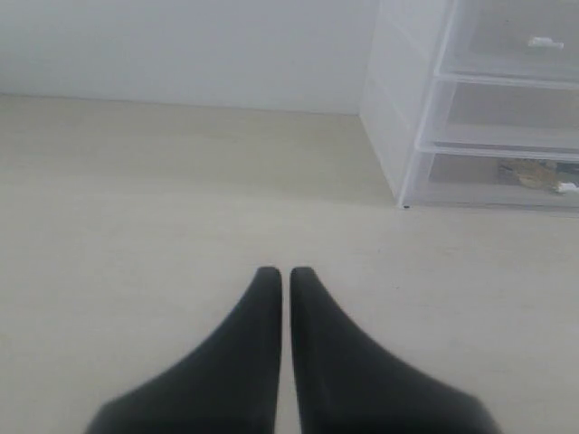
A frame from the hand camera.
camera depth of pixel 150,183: 48.8 cm.
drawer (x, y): 471,186
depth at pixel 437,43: 41.1 cm.
